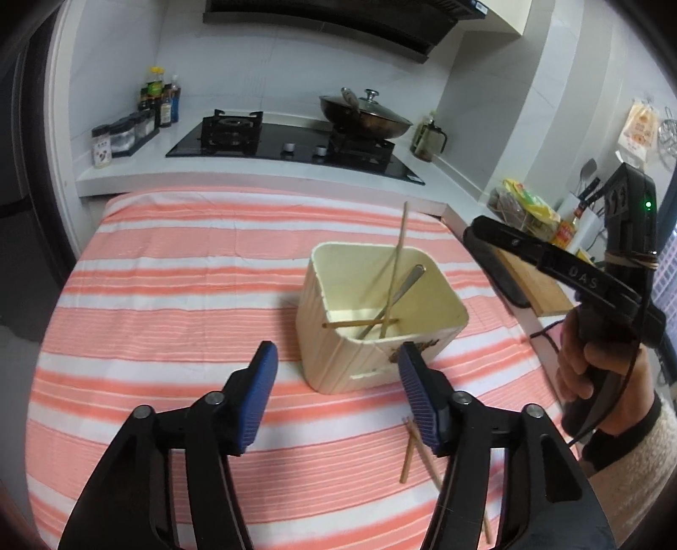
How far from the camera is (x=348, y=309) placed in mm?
378

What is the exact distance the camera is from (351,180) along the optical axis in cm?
61.0

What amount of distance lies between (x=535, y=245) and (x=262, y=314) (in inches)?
12.50

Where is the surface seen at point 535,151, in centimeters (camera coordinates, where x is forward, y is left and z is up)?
(68.4, -74.9, 48.4)

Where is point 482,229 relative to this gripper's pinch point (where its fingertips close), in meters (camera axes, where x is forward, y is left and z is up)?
(0.040, -0.109, 0.072)

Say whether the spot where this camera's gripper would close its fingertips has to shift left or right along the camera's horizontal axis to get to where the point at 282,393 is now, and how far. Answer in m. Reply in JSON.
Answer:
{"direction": "left", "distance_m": 0.061}

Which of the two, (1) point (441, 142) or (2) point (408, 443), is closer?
(2) point (408, 443)

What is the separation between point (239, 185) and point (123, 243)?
27.9 cm

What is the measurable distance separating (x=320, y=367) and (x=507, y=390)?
0.331 metres

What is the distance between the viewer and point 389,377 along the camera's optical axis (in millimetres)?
291

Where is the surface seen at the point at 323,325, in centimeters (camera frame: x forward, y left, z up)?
(22.1, 1.1, -3.9)

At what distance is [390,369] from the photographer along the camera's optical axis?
27.0 cm

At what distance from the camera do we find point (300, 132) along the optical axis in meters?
0.836

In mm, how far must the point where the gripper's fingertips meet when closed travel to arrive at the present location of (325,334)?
95

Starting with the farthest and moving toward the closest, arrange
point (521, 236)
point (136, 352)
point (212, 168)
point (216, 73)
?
point (216, 73) > point (212, 168) > point (136, 352) > point (521, 236)

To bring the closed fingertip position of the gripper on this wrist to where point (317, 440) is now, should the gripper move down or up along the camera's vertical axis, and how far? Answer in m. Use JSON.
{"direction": "down", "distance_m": 0.138}

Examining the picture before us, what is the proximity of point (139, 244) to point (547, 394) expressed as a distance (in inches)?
31.32

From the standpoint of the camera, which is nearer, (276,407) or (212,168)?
(276,407)

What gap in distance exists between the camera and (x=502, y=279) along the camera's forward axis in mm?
502

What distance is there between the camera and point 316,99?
89.2 centimetres

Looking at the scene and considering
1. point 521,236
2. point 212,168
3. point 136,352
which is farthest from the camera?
point 212,168

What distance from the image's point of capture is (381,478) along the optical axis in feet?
0.736

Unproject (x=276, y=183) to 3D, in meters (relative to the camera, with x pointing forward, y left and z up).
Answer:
(0.544, 0.134, 0.215)

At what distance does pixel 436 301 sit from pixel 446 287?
0.077 ft

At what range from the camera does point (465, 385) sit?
0.336m

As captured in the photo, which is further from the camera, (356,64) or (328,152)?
(356,64)

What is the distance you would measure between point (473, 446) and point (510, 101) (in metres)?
1.035
